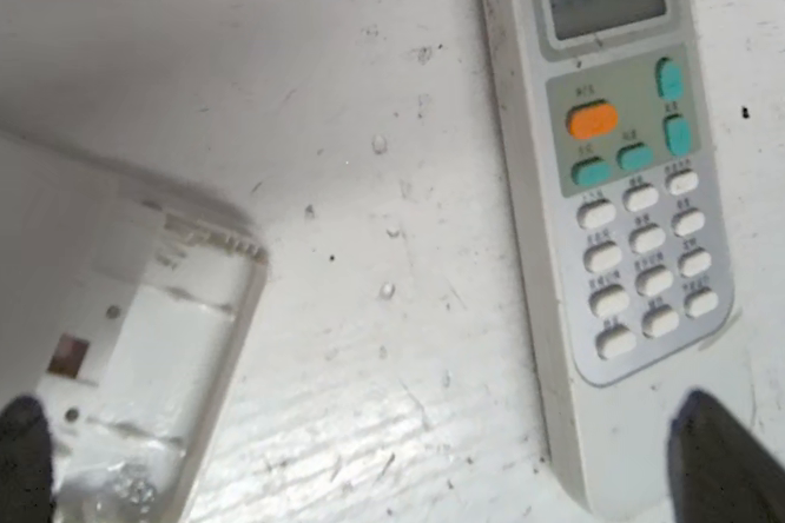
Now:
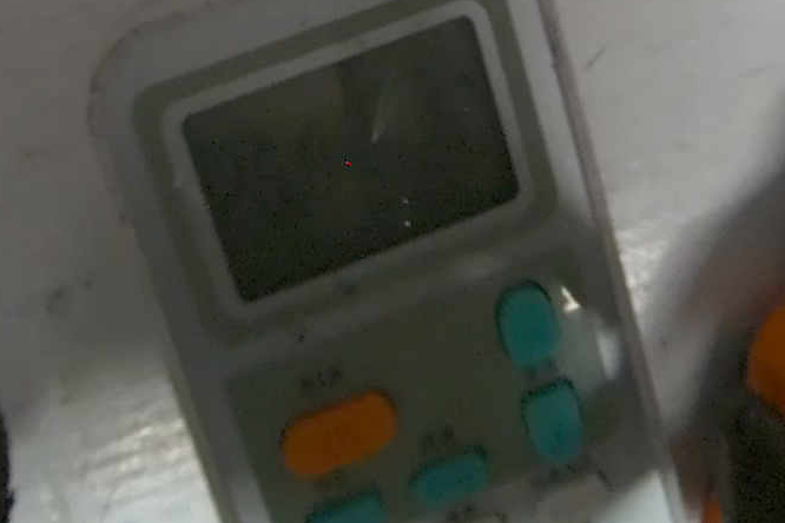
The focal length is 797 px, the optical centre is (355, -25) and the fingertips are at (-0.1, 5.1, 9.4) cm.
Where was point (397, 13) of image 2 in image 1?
out of view
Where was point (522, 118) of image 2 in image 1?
out of view
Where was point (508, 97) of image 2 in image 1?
out of view
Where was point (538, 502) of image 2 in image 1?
[667, 181]
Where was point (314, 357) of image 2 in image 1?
[583, 77]
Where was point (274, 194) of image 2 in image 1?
out of view
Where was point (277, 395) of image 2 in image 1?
[567, 94]
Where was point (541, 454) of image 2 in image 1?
[671, 152]
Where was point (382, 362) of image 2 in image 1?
[610, 87]
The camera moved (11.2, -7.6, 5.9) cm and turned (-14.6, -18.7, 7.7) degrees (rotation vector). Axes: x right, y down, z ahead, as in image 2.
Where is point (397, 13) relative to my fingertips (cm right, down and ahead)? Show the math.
Same point in image 1: out of view, so can't triangulate
Estimated depth ≈ 9.3 cm
Right of the camera = (x - centre x) × depth / focal length = (397 - 355) × 9.3 / 797 = 0.5 cm
Down from the camera = (y - centre y) × depth / focal length = (13 - (-25)) × 9.3 / 797 = 0.4 cm
From the fingertips = (right, down, depth) - fingertips = (0.5, 0.4, 9.3) - (-0.1, 5.1, 9.4) = (0.6, -4.7, -0.1) cm
Is that point where the fingertips would close? no
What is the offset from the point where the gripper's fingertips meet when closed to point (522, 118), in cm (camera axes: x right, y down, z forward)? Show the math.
Same point in image 1: out of view, so can't triangulate
Estimated depth ≈ 9.6 cm
Right of the camera = (x - centre x) × depth / focal length = (522 - 355) × 9.6 / 797 = 2.0 cm
Down from the camera = (y - centre y) × depth / focal length = (118 - (-25)) × 9.6 / 797 = 1.7 cm
From the fingertips = (right, down, depth) - fingertips = (2.0, 1.7, 9.6) - (-0.1, 5.1, 9.4) = (2.1, -3.4, 0.2) cm
Is that point where the fingertips would close? no
